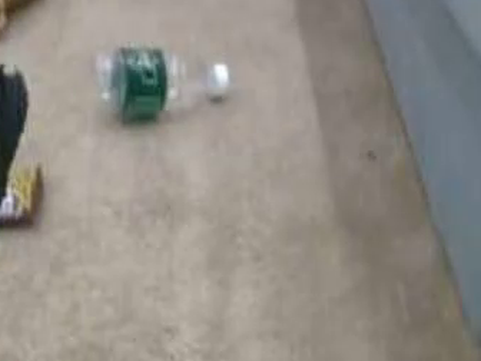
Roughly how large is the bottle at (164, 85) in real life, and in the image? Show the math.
Actual size: about 17.0 cm
Edges: (99, 85), (229, 85)
Apparent size = 229 - 99 = 130 px
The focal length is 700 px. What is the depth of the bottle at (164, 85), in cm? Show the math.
Depth = focal length * actual size / apparent size = 700 * 17.0 / 130 = 91.5 cm
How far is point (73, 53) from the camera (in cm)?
98.3
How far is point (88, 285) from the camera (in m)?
0.67
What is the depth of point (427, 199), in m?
0.78
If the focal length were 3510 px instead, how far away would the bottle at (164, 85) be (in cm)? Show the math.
Depth = focal length * actual size / apparent size = 3510 * 17.0 / 130 = 459.0 cm
